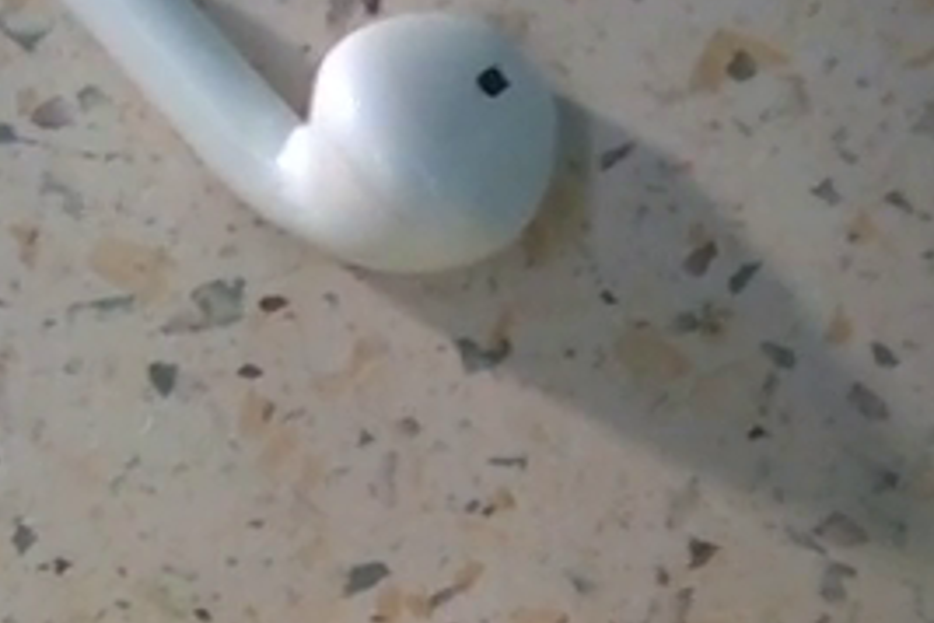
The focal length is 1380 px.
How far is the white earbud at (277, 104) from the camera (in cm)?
8.5
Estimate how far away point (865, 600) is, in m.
0.095
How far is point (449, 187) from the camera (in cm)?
8.1
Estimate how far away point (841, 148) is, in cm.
9.2
